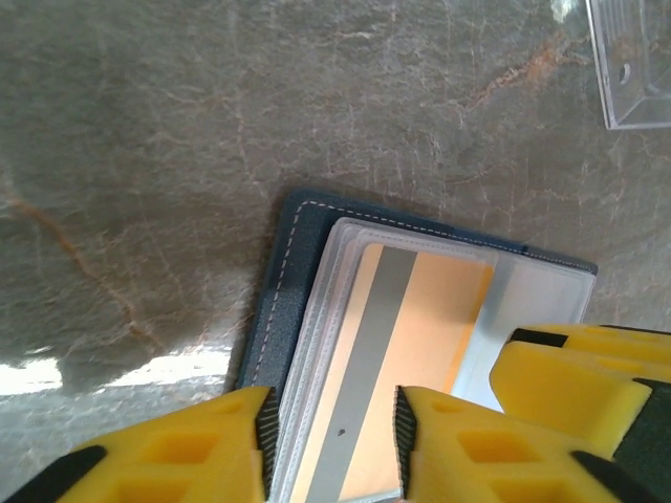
Which one's nearer, point (109,375) or point (404,193)? Of point (109,375) and point (404,193), nearest the camera position is point (109,375).
depth from camera for point (306,270) From where the picture was taken, point (306,270) is about 4.5 inches away.
Note to self: check how much farther point (430,46) is from the camera than point (233,27). Relative to point (233,27), point (430,46) is further back by 1.0 inches.
